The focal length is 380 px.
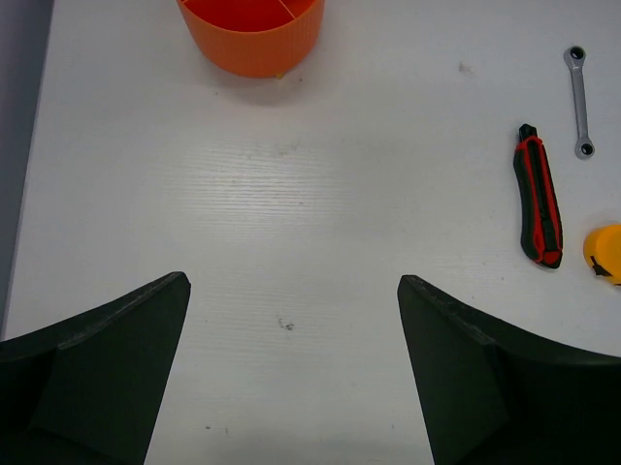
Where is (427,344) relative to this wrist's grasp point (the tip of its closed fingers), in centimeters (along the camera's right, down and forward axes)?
(4.2, 1.6, -3.4)

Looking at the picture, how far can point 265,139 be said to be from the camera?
417 millimetres

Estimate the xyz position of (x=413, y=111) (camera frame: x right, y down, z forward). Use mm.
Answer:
(121, -143, 428)

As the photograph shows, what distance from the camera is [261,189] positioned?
1.338 feet

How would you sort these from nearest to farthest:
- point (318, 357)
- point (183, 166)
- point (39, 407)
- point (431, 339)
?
point (39, 407)
point (431, 339)
point (318, 357)
point (183, 166)

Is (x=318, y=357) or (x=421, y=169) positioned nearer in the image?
(x=318, y=357)

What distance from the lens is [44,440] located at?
71 mm

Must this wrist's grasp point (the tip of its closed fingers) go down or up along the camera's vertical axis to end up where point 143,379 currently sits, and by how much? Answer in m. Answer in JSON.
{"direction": "down", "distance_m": 0.024}

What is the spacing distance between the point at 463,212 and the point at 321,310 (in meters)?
0.19

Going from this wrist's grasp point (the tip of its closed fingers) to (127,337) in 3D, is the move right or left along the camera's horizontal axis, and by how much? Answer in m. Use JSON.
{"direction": "left", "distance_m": 0.042}

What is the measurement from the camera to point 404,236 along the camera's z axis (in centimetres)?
40.5

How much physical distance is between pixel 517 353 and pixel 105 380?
0.299 feet

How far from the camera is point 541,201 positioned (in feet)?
1.32

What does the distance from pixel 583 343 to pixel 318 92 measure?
1.287ft

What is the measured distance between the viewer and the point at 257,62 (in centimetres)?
38.4

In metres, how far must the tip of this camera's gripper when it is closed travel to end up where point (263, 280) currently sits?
0.25

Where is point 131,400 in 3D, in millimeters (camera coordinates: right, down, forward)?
(-48, 45, 103)

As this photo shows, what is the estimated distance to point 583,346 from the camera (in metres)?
0.39

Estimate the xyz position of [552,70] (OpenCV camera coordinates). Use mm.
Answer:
(290, -198, 441)

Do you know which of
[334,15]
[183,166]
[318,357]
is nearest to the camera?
[318,357]

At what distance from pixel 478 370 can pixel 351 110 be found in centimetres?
38.5

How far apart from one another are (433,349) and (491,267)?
0.33 metres

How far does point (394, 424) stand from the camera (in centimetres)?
37.6

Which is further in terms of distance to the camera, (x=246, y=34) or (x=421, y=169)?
(x=421, y=169)

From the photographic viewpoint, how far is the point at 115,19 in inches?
17.06

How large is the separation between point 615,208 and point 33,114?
660 mm

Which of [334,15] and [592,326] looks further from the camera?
[334,15]
